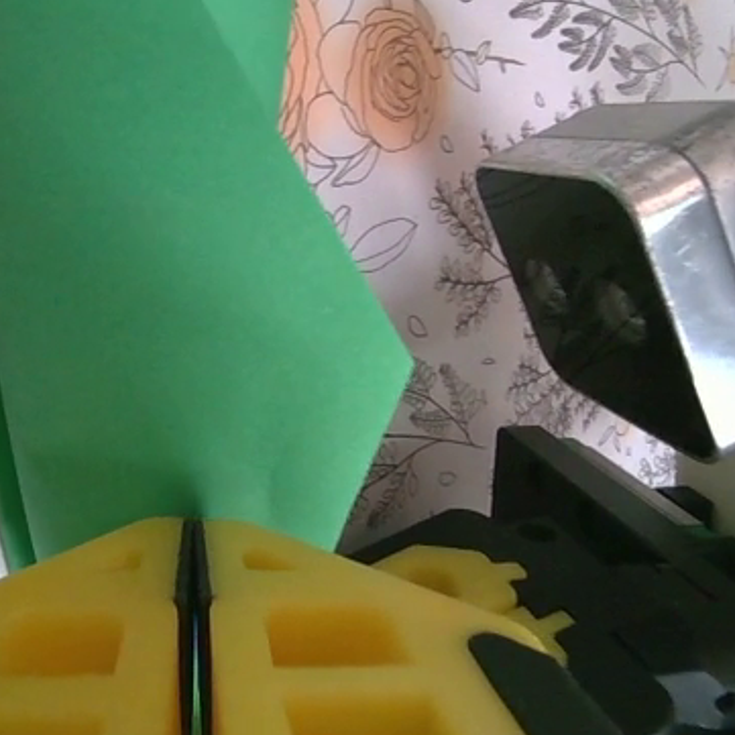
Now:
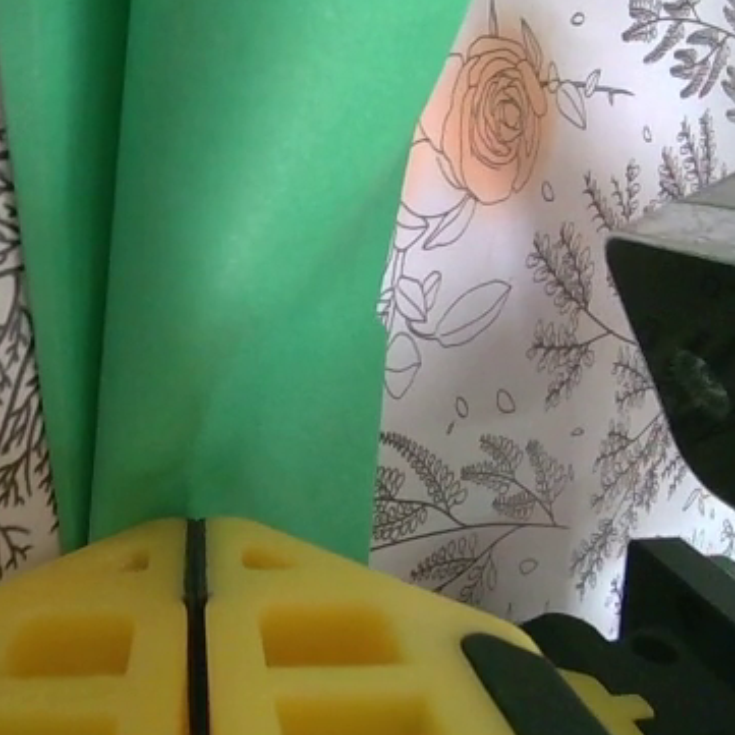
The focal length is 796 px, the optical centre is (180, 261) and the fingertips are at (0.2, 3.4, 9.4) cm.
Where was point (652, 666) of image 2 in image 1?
[536, 545]
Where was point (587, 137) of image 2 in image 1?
[481, 99]
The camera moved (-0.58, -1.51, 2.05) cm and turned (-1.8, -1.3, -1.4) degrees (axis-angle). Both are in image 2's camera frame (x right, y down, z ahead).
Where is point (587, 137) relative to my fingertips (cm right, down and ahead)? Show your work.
In image 1: (481, 99)
Lens distortion: small
With the camera's turn undone = (481, 99) rotated by (1.8, 1.3, 1.4) degrees = (508, 79)
Shift in x = 508 - 587 = -79 px
Pixels from centre = 508 - 180 = 328 px
Depth = (focal length * move right - pixels from centre * move ahead) / shift = (796 * (-0.58) - 328 * 2.05) / (-79) = (-461.68 - 672.4) / (-79) = -1134.08 / (-79) = 14.4 cm
Right of the camera = (x - centre x) * depth / focal length = (587 - 180) * 14.4 / 796 = 7.4 cm
Down from the camera = (y - centre y) * depth / focal length = (137 - 261) * 14.4 / 796 = -2.2 cm
From the fingertips = (right, down, depth) - fingertips = (7.4, -2.2, 14.4) - (0.2, 3.4, 9.4) = (7.2, -5.6, 5.0) cm
Between the fingers? no
